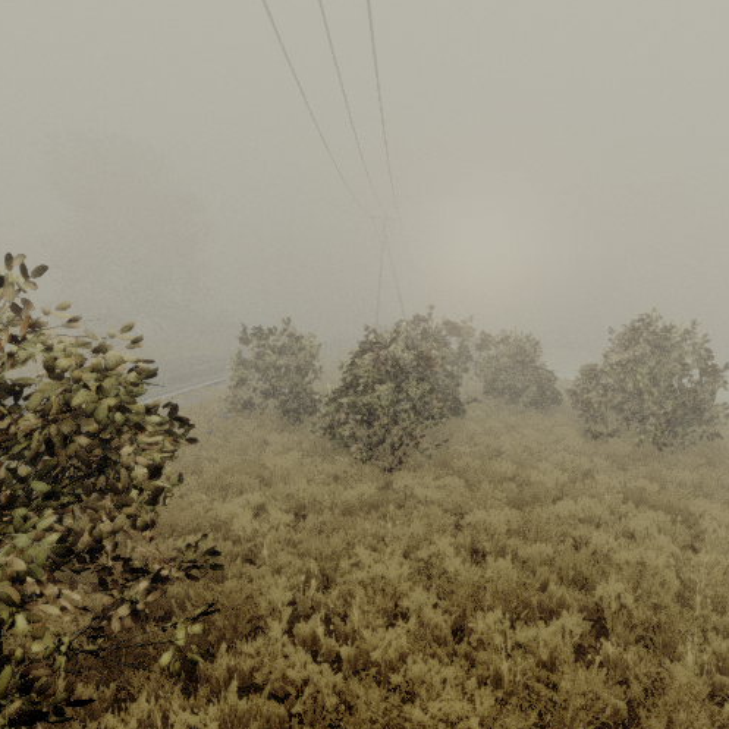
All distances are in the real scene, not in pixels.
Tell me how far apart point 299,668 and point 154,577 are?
1769 mm

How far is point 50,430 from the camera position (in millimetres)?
3712

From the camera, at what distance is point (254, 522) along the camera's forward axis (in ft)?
22.6

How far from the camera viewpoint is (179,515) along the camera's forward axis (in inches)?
279

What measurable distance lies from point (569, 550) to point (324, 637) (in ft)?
10.8

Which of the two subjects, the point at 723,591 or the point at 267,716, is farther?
the point at 723,591

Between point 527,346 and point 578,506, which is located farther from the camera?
point 527,346

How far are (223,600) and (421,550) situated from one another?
282 cm

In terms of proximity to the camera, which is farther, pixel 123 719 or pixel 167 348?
pixel 167 348

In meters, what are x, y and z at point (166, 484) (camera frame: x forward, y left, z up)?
(4.20, 1.72, -1.07)

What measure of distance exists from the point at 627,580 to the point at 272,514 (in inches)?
200

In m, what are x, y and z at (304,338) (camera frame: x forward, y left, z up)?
(14.67, 1.78, 0.75)

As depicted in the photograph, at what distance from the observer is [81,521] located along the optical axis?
3.94 meters

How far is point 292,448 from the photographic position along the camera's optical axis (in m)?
11.5

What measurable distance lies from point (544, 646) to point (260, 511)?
4.91 metres

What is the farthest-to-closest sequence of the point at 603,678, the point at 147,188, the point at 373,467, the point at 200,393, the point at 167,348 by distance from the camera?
the point at 147,188
the point at 167,348
the point at 200,393
the point at 373,467
the point at 603,678

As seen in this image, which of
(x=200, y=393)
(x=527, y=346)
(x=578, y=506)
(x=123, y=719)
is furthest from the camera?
(x=200, y=393)

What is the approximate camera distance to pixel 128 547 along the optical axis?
6458 mm

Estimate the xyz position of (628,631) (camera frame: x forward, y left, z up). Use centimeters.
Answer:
(477, -291, -295)

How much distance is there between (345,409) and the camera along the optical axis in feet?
36.0
